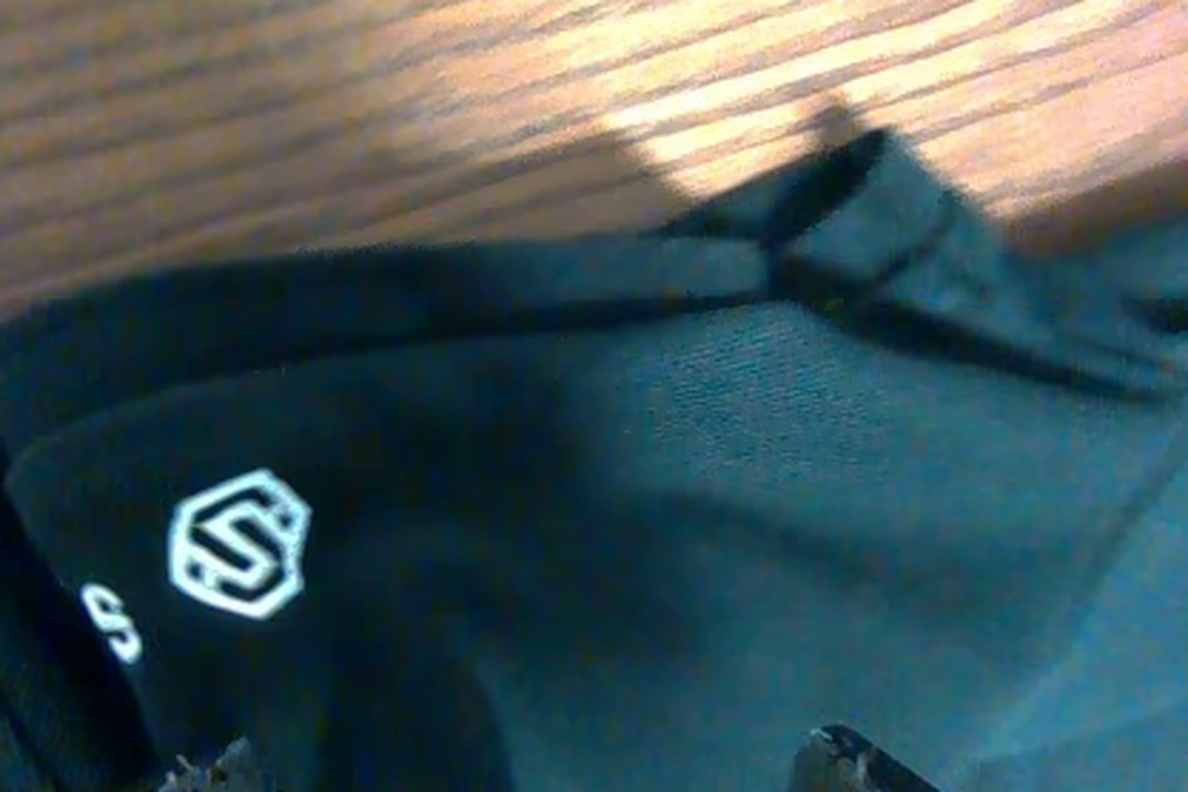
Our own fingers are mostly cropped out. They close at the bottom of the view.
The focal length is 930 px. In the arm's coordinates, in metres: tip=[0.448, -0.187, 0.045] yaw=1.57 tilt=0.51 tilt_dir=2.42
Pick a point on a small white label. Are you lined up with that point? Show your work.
Small white label: pixel (103, 594)
Going straight down, the gripper lands at: (410, 641)
Error right in the picture ≈ -0.041 m
Error up in the picture ≈ 0.016 m
Picture right, in the arm's axes = (cos(yaw), sin(yaw)) = (cos(1.57), sin(1.57)) = (0.001, 1.000)
Picture up, in the arm's axes = (-sin(yaw), cos(yaw)) = (-1.000, 0.001)
Move = error right × picture right + error up × picture up = -0.041 × (0.001, 1.000) + 0.016 × (-1.000, 0.001) = (-0.016, -0.041) m
New position = tip + move = (0.448, -0.187) + (-0.016, -0.041) = (0.432, -0.228) m
Distance to move = √((-0.016)² + (-0.041)²) = 0.044 m
Lined up (within 0.02 m)? 0.044 ≥ 0.02, so no
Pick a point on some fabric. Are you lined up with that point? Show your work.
Fabric: pixel (502, 519)
Going straight down, the gripper lands at: (410, 641)
Error right in the picture ≈ 0.009 m
Error up in the picture ≈ 0.021 m
Picture right, in the arm's axes = (cos(yaw), sin(yaw)) = (cos(1.57), sin(1.57)) = (0.001, 1.000)
Picture up, in the arm's axes = (-sin(yaw), cos(yaw)) = (-1.000, 0.001)
Move = error right × picture right + error up × picture up = 0.009 × (0.001, 1.000) + 0.021 × (-1.000, 0.001) = (-0.021, 0.009) m
New position = tip + move = (0.448, -0.187) + (-0.021, 0.009) = (0.427, -0.178) m
Distance to move = √((-0.021)² + 0.009²) = 0.023 m
Lined up (within 0.02 m)? 0.023 ≥ 0.02, so no
